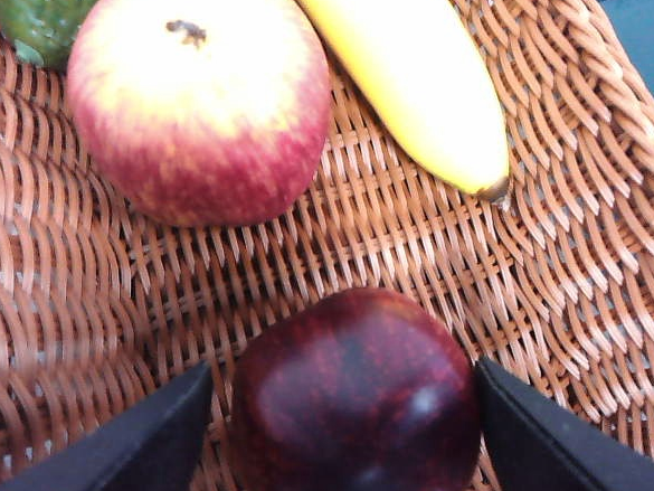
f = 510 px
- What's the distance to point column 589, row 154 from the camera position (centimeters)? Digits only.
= 15.4
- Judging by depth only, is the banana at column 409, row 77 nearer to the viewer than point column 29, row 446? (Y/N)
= N
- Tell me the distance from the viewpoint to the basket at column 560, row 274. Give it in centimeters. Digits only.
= 16.6
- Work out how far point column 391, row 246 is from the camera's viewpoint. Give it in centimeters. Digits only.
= 18.3
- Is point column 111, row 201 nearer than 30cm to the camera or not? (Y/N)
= Y
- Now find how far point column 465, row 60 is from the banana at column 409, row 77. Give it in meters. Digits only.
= 0.019
